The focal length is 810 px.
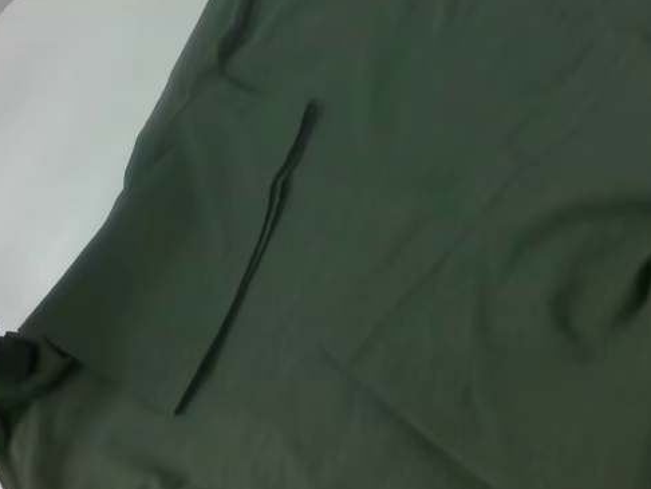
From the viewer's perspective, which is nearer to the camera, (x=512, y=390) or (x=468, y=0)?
(x=512, y=390)

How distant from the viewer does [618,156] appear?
0.32 meters

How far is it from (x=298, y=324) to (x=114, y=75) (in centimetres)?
32.7

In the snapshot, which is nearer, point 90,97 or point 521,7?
point 521,7

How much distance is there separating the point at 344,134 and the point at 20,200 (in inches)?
12.26

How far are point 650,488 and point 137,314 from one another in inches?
11.30

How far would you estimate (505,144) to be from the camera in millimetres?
355

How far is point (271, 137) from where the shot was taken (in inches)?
17.82

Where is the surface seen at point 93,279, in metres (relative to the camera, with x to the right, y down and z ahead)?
(-0.140, 0.021, 0.488)

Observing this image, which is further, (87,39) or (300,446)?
(87,39)

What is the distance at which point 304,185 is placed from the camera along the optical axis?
0.42m

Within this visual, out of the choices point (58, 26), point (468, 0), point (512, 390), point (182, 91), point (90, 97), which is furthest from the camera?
point (58, 26)

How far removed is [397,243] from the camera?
36.6 centimetres

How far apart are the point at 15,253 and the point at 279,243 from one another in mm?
261

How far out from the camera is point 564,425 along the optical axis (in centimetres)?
27.9

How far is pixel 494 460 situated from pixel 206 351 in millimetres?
168

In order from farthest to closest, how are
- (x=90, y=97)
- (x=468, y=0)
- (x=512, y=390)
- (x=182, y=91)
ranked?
(x=90, y=97) → (x=182, y=91) → (x=468, y=0) → (x=512, y=390)

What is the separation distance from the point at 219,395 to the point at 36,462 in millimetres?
129

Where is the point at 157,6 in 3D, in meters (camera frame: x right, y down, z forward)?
(-0.130, -0.185, 0.628)

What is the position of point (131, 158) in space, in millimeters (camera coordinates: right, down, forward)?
(-124, -55, 518)

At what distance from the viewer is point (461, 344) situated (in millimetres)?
321

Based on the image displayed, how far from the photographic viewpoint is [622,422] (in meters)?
0.27

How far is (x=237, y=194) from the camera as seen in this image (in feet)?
1.47
